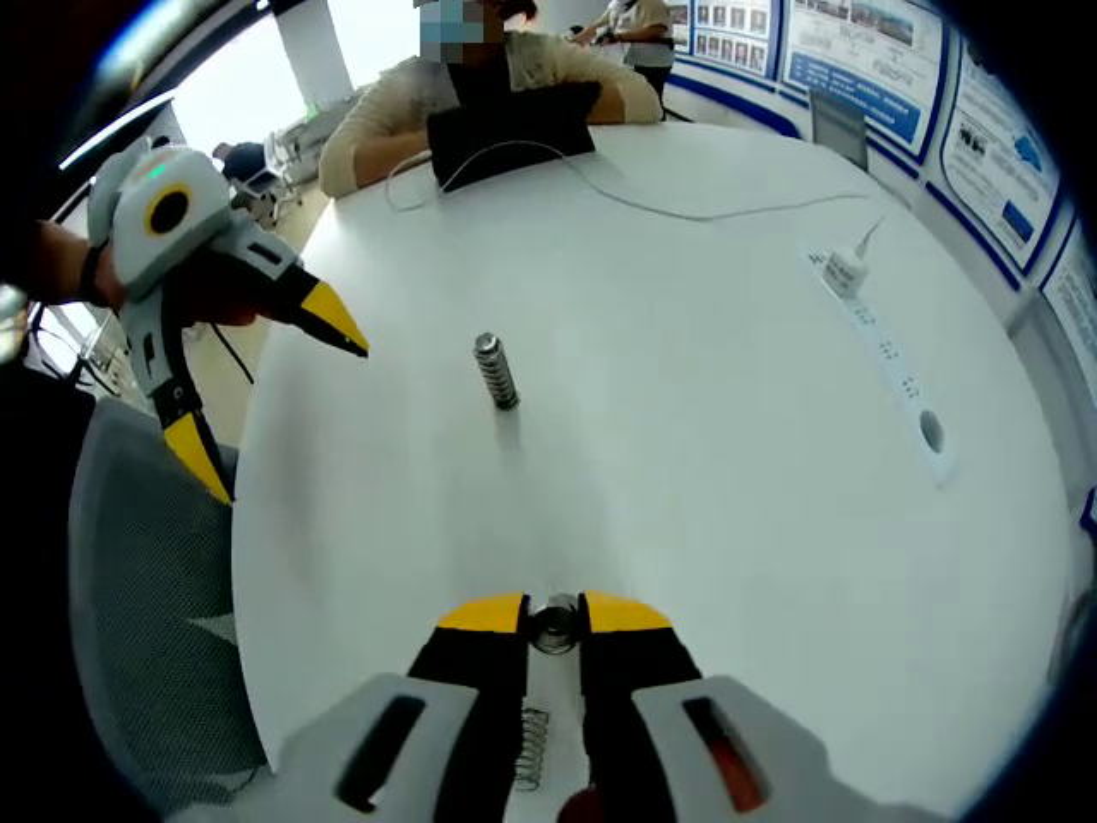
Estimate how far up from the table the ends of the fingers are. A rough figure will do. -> 2 in
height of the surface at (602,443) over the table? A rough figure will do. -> 0 in
